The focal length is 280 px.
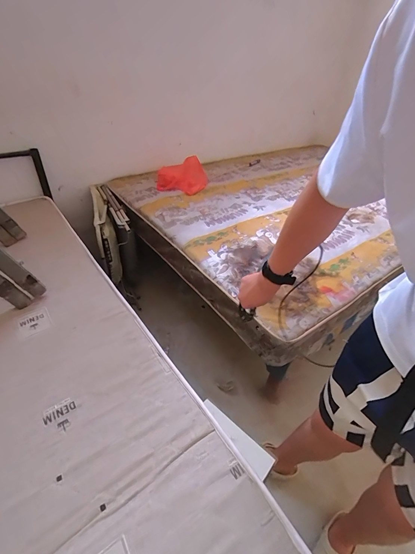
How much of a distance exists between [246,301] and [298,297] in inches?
14.97

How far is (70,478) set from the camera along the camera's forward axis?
1.931 feet

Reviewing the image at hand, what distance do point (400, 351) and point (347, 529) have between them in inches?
30.07

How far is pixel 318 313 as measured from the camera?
93.3 cm

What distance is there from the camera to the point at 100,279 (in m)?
1.062

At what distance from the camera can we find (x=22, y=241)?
1.230 metres

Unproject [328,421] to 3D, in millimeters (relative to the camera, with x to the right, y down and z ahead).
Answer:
(277, 332, 652)

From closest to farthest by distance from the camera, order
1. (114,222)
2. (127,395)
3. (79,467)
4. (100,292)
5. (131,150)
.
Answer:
(79,467) → (127,395) → (100,292) → (114,222) → (131,150)

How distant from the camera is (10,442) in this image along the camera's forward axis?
2.080 feet

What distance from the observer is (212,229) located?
130.4 centimetres

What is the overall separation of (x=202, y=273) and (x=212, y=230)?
0.866 feet

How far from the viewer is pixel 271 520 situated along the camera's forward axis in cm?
54.8

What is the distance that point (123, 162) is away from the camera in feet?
5.506

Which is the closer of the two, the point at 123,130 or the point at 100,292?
the point at 100,292

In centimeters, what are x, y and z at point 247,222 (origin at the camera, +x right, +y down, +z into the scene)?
(19.3, -25.9, 136.1)

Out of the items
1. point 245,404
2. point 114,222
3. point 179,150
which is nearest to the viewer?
point 245,404

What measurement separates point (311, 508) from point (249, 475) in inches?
21.90

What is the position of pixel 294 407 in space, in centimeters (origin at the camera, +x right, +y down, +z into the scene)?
(35.1, 52.9, 115.1)

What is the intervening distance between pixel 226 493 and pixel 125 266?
124.7 cm

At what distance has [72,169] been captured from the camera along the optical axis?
60.18 inches

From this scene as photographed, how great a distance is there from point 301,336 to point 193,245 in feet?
1.868

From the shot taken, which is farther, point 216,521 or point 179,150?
point 179,150

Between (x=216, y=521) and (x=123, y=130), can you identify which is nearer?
(x=216, y=521)
